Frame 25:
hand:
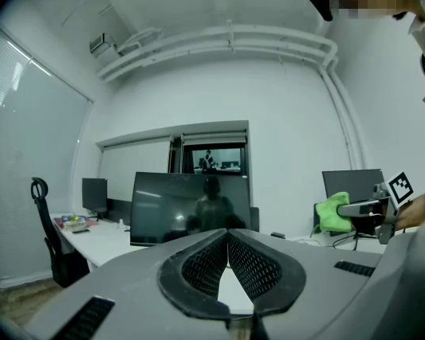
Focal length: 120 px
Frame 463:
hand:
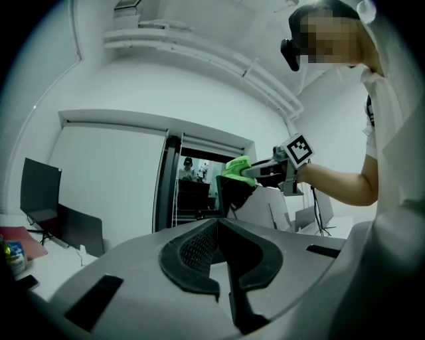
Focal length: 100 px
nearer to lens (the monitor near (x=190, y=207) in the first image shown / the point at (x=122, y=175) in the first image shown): the monitor near (x=190, y=207) in the first image shown
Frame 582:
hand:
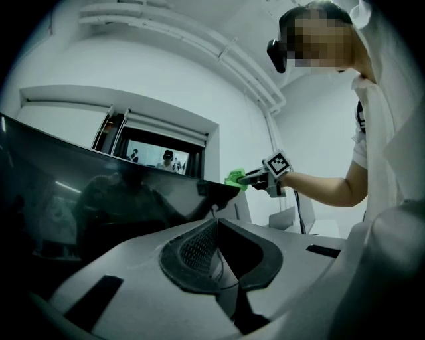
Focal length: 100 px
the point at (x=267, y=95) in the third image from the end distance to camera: 1.071 meters
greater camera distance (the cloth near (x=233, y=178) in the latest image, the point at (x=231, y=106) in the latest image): the point at (x=231, y=106) in the latest image
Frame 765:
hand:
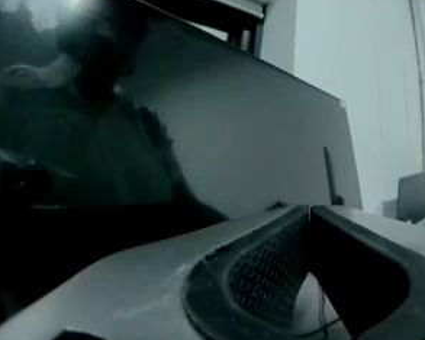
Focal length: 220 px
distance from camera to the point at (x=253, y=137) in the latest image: 0.173 meters
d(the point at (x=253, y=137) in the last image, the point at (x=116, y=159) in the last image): 0.098 meters
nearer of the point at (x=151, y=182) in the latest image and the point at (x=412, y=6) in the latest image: the point at (x=151, y=182) in the latest image
